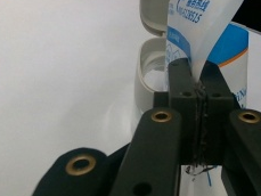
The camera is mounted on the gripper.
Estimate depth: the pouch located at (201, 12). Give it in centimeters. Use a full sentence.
Looking through the camera, the pouch located at (201, 12) is about 10.5 cm away.

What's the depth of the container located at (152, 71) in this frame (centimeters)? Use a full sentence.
Looking through the camera, the container located at (152, 71) is about 24.6 cm away.

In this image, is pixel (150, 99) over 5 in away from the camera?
Yes.

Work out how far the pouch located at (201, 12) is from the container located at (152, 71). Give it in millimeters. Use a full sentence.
The estimated distance from the container located at (152, 71) to the pouch located at (201, 12) is 142 mm.

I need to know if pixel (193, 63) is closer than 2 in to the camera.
No.

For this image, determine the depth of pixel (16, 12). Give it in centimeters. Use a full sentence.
From the viewpoint of this photo, pixel (16, 12) is 42.0 cm away.

